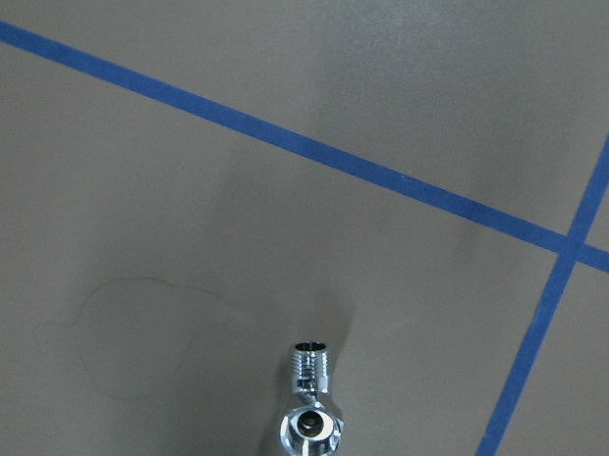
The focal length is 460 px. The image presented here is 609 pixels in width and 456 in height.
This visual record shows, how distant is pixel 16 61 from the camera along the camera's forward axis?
237 mm

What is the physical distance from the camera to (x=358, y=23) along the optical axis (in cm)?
23.4

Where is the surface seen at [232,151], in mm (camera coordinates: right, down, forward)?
(-38, -40, 238)

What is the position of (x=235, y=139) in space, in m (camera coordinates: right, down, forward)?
(-0.036, -0.046, 0.238)

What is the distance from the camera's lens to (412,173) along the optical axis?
23.8 centimetres

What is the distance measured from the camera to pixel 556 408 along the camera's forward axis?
24.4 centimetres

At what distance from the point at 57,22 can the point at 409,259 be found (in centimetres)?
22.1

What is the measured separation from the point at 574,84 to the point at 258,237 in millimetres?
182

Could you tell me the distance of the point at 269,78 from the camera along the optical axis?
23.6 centimetres

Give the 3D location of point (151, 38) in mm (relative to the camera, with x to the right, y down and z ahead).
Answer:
(-79, -98, 236)

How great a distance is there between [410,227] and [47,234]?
192 mm

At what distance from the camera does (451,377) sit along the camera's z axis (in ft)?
0.799

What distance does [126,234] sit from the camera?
24.1cm

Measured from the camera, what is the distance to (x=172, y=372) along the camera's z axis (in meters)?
0.245

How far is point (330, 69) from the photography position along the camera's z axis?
0.235 metres

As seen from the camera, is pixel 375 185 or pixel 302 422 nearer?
pixel 302 422

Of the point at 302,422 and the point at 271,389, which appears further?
the point at 271,389

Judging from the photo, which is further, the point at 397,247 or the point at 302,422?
the point at 397,247

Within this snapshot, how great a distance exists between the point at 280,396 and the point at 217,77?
0.172 m

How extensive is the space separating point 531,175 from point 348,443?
6.82 inches

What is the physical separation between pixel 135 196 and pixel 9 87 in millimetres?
87
